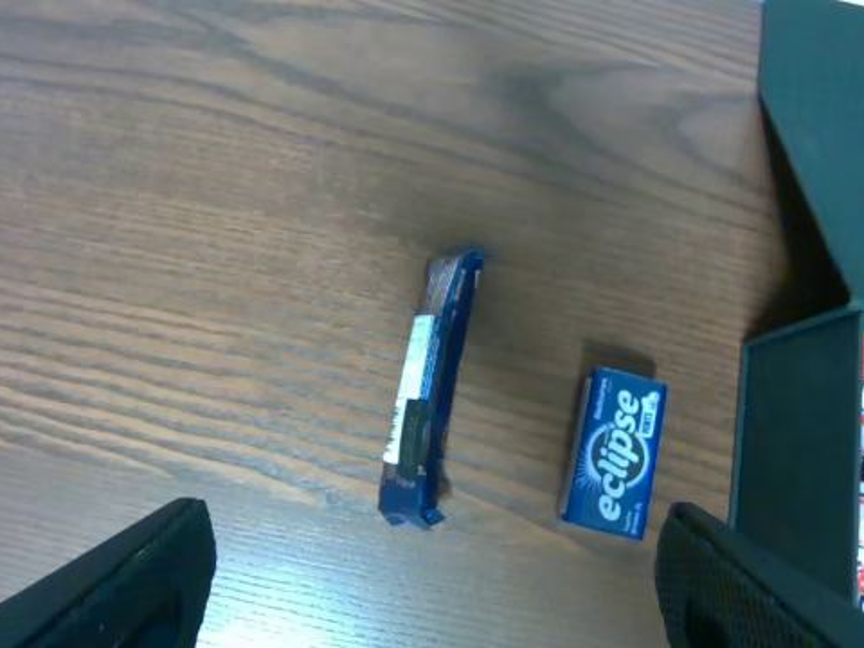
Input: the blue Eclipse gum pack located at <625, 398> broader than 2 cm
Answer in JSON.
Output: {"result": true}
